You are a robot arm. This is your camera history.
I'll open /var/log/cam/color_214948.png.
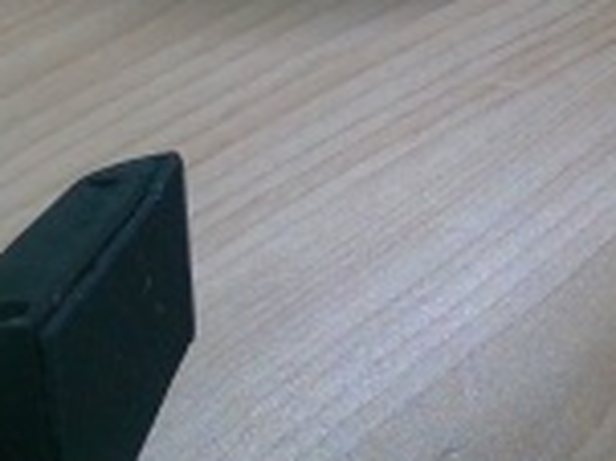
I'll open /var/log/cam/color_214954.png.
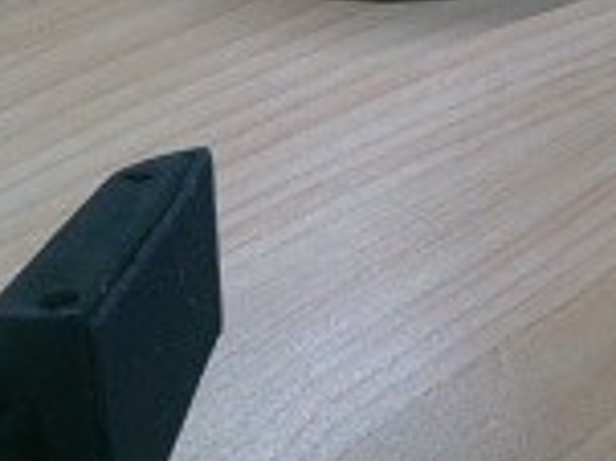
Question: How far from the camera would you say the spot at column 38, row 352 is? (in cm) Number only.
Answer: 7.1

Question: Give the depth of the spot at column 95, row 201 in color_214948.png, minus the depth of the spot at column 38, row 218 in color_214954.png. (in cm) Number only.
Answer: -8.7

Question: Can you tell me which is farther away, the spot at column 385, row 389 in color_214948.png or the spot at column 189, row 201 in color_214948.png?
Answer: spot at column 189, row 201 in color_214948.png

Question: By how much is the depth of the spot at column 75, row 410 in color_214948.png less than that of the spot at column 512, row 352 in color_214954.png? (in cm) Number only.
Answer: 8.6

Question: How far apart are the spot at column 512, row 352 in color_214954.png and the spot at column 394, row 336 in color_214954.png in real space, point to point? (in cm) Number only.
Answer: 2.2

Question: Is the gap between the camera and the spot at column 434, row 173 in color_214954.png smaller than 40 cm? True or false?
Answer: true

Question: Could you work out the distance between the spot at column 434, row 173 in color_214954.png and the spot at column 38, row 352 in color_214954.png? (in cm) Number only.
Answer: 12.9

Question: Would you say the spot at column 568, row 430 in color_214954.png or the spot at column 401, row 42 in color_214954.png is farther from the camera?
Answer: spot at column 401, row 42 in color_214954.png

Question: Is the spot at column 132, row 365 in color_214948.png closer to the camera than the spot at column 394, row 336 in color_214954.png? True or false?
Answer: true

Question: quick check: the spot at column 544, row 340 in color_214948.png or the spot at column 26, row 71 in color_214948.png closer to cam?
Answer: spot at column 544, row 340 in color_214948.png

